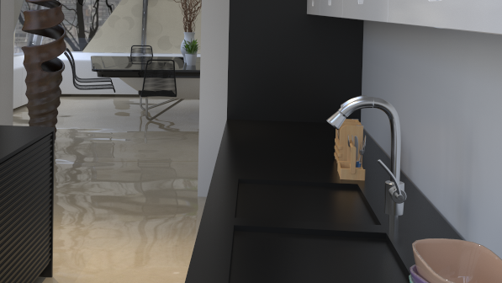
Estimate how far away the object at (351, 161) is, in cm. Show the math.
Opposite edges: (349, 141), (360, 180)
Actual size ≈ 17.0 cm
Apparent size = sqrt((360 - 349)^2 + (180 - 141)^2) = 41 px
Focal length ≈ 750 px
Depth = focal length * actual size / apparent size = 750 * 17.0 / 41 = 311.0 cm
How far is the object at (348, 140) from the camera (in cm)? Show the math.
Opposite edges: (350, 118), (349, 169)
Actual size ≈ 22.9 cm
Apparent size = sqrt((350 - 349)^2 + (169 - 118)^2) = 51 px
Depth = focal length * actual size / apparent size = 750 * 22.9 / 51 = 336.8 cm
